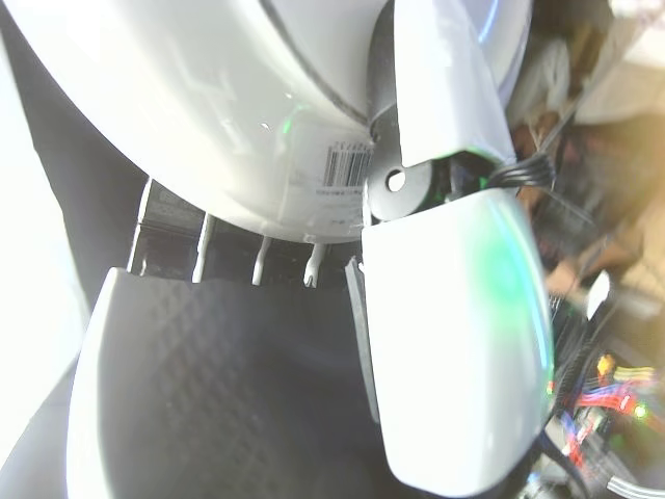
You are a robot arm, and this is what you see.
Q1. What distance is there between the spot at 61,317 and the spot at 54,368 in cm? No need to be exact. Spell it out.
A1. Eight centimetres.

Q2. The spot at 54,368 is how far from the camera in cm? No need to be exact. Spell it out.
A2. Forty-five centimetres.

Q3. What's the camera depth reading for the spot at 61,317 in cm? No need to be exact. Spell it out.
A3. Forty-nine centimetres.

